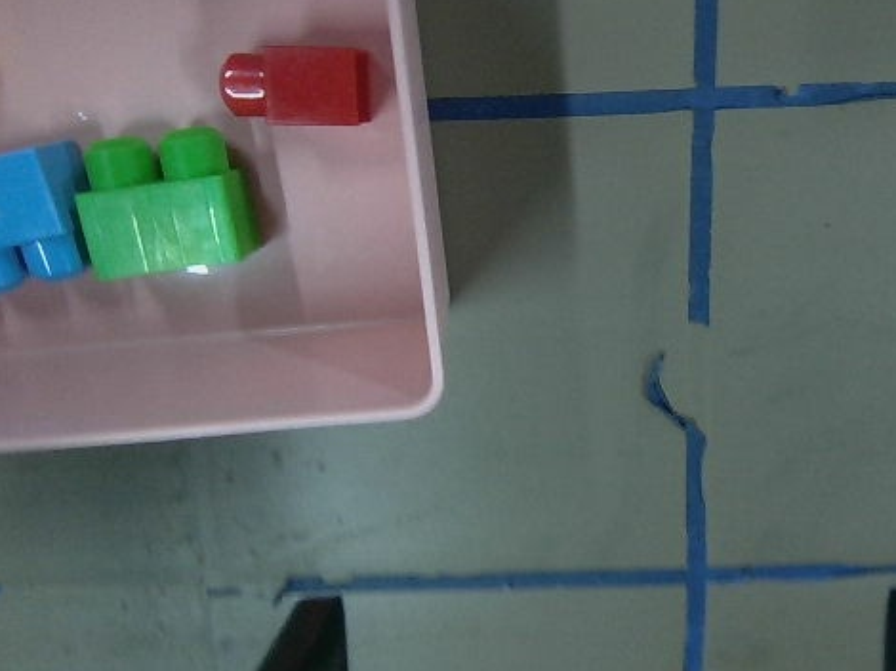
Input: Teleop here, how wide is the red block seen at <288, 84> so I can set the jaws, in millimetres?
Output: 31 mm
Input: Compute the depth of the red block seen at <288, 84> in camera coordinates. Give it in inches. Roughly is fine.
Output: 14 in
